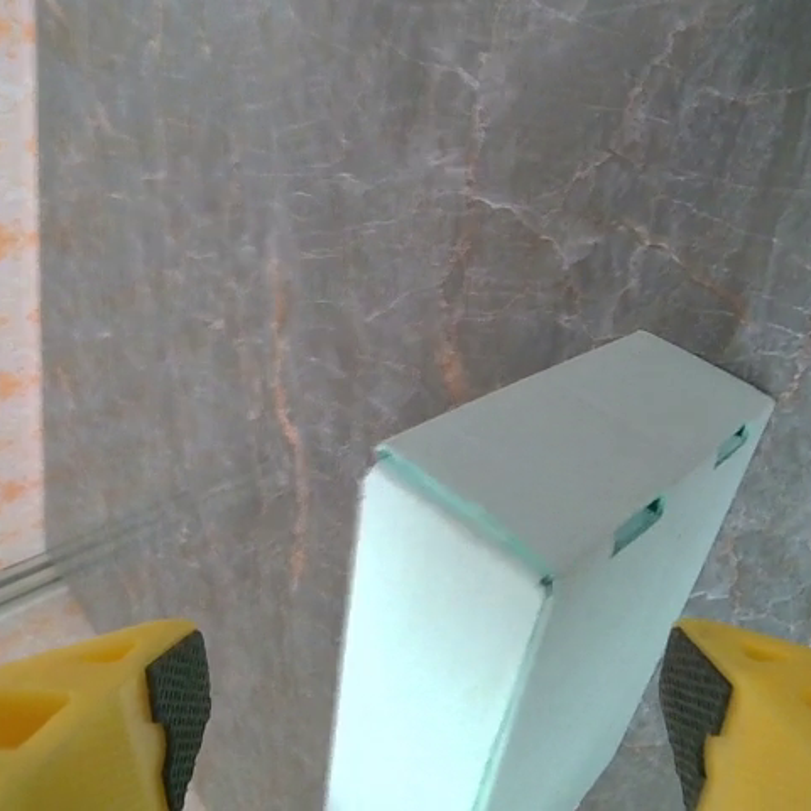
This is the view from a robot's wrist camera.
- To reach the paper box at [538, 527], how far do I go left or right, up or down, forward or back?
- 17 mm to the right, 6 mm up and 20 mm forward
